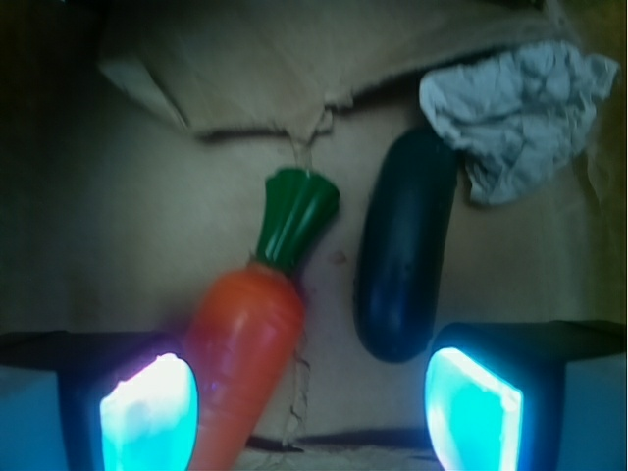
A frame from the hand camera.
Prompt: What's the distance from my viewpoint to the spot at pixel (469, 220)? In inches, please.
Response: The spot at pixel (469, 220) sits about 4 in away.

